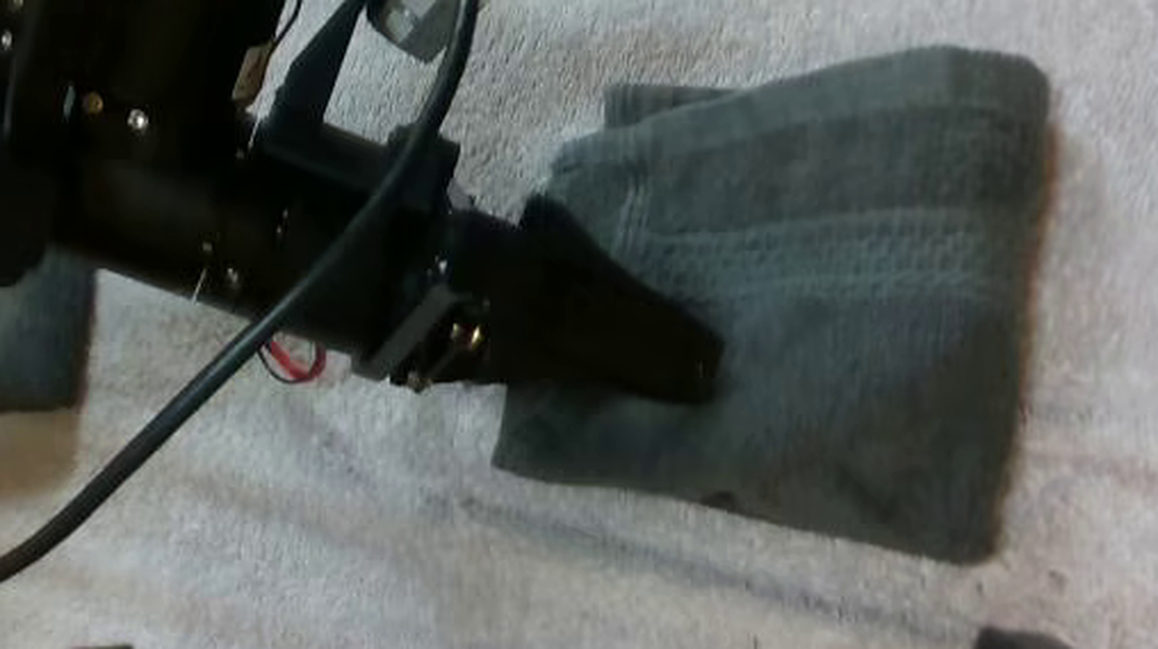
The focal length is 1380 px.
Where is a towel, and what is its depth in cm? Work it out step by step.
Location: (842, 215)
Edge pixels: (742, 511), (827, 69)
Apparent span = sqrt((827 - 742)^2 + (511 - 69)^2) = 450 px
Physical span: about 12.8 cm
Depth = focal length * physical span / apparent span = 1380 * 12.8 / 450 = 39.3 cm
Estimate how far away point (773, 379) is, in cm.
37.8
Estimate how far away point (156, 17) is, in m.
0.289
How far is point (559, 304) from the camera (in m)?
0.346
